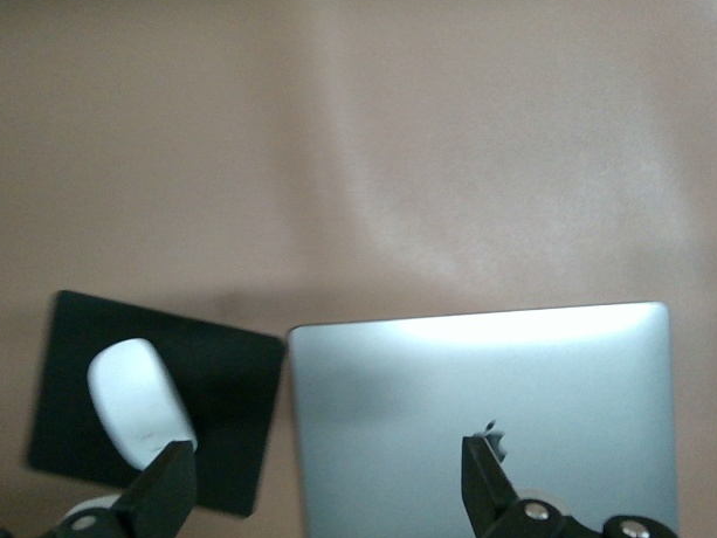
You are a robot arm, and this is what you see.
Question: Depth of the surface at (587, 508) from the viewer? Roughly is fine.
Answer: 0.37m

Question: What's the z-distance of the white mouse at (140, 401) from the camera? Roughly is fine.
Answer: 0.36m

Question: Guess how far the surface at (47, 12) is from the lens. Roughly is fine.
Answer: 0.38m

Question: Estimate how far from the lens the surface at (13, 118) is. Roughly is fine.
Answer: 0.38m

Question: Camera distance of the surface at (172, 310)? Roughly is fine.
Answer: 0.38m

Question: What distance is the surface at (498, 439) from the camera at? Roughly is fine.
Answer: 0.37m

